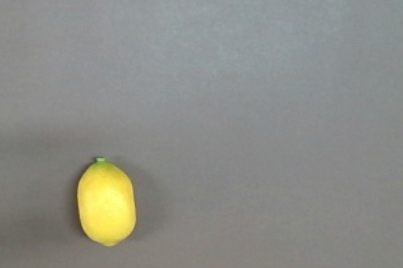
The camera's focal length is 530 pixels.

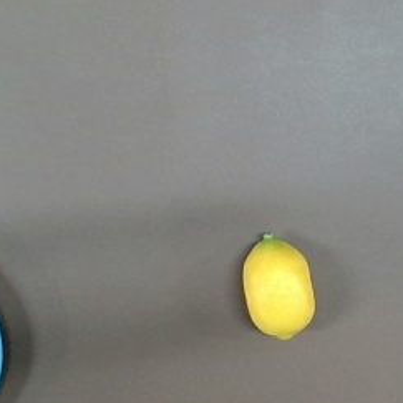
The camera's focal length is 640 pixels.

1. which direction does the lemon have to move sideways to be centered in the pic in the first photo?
right
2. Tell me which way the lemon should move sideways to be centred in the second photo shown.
left
